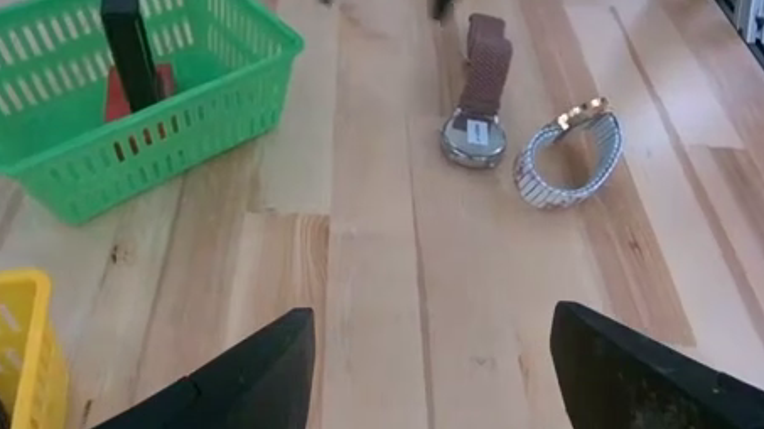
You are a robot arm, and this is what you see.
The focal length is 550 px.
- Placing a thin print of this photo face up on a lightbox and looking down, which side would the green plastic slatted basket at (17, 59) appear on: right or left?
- left
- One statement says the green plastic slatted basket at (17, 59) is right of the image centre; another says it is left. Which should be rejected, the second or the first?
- the first
